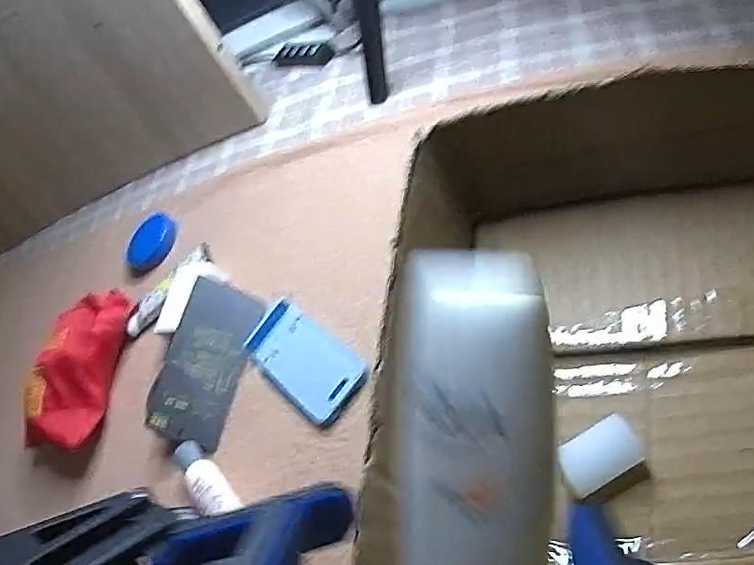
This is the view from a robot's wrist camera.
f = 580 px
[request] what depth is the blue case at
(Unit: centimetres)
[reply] The depth is 28.7 centimetres.
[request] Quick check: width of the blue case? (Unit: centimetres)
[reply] 4.1 centimetres wide.
